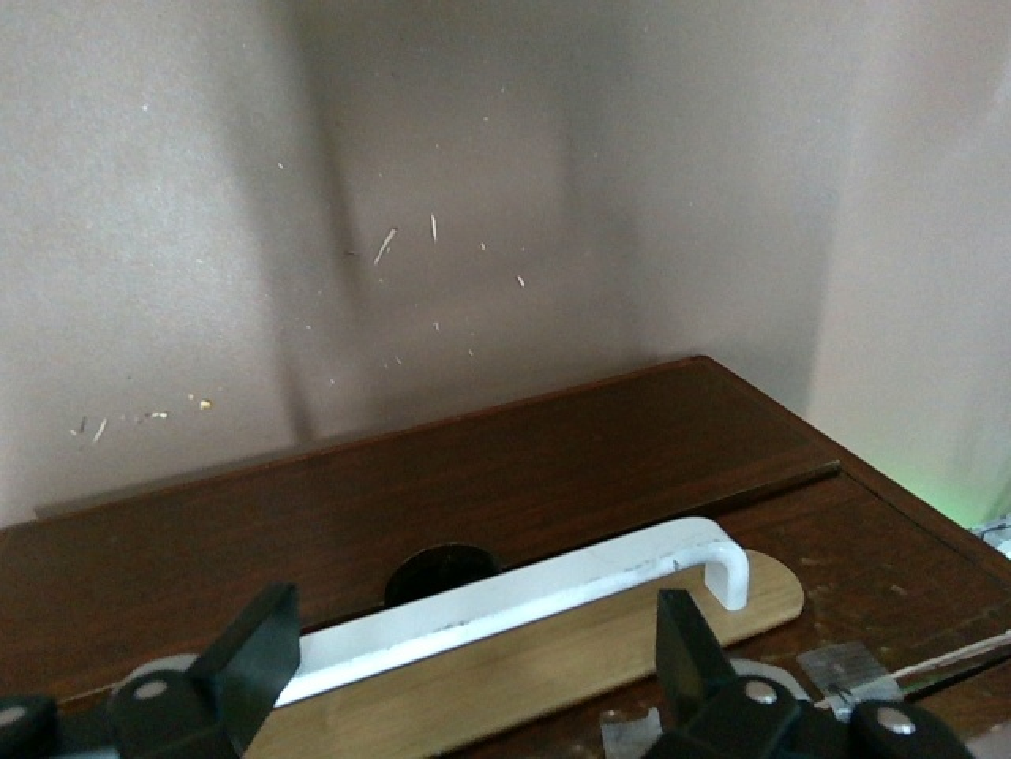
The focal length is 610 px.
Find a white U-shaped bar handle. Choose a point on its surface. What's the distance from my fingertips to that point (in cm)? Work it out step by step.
Where the fingertips would meet: pixel (472, 618), depth ≈ 16.4 cm
White U-shaped bar handle: pixel (349, 652), depth ≈ 14.1 cm
Ahead = object depth - fingertip depth = 14.1 - 16.4 = -2.3 cm
Right of the fingertips ≈ -2.7 cm
Down from the fingertips ≈ -0.1 cm
Distance = √(ahead² + right² + down²) = √((-2.3)² + (-2.7)² + (-0.1)²) = 3.5 cm
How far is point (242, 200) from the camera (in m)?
0.238
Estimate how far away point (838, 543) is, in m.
0.203
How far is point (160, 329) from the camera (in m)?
0.248
